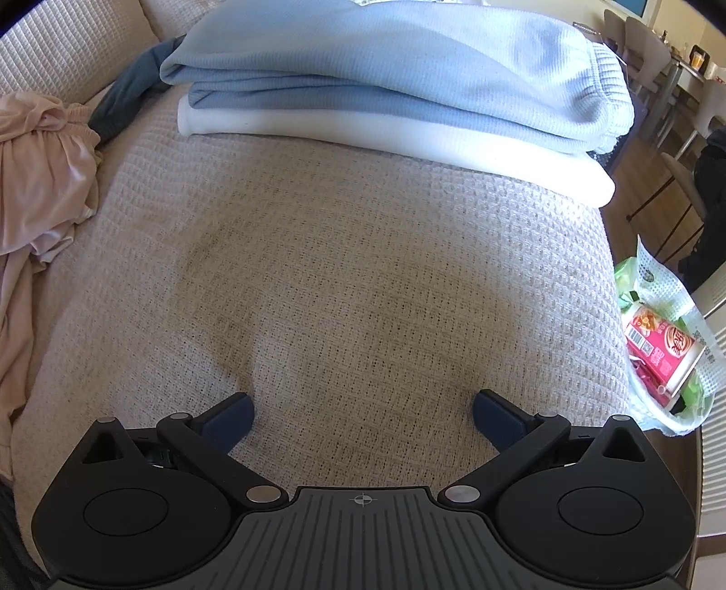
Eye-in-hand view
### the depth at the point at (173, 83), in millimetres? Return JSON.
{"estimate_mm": 177}

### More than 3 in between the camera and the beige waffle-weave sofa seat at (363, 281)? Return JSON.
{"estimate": true}

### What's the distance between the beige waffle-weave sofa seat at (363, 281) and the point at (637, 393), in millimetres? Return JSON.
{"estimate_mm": 337}

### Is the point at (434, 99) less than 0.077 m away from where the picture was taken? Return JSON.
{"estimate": false}

